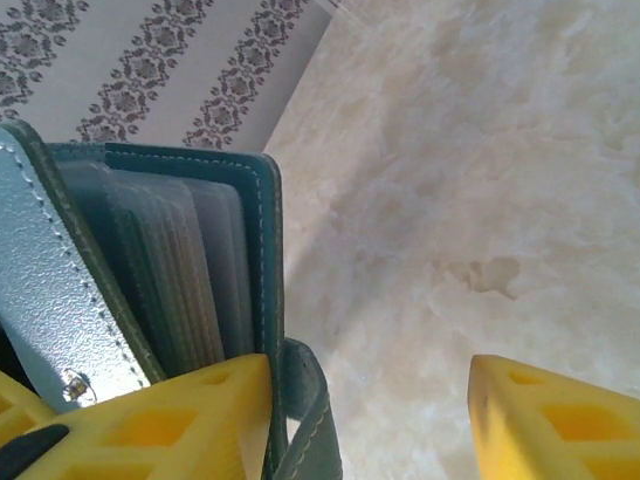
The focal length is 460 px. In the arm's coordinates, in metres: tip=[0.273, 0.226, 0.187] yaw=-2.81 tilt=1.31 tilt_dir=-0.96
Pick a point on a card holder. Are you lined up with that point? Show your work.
Card holder: pixel (61, 307)
Going straight down, the gripper lands: right of the picture
Gap right in the picture ≈ -0.024 m
Gap up in the picture ≈ 0.005 m
Picture right, in the arm's axes = (cos(yaw), sin(yaw)) = (cos(-2.81), sin(-2.81)) = (-0.946, -0.326)
Picture up, in the arm's axes = (-sin(yaw), cos(yaw)) = (0.326, -0.946)
Move = gap right × picture right + gap up × picture up = -0.024 × (-0.946, -0.326) + 0.005 × (0.326, -0.946) = (0.024, 0.003) m
Goal = tip + move = (0.273, 0.226) + (0.024, 0.003) = (0.297, 0.229) m
Distance to move = √(0.024² + 0.003²) = 0.024 m
Lined up (within 0.02 m)? 0.024 ≥ 0.02, so no
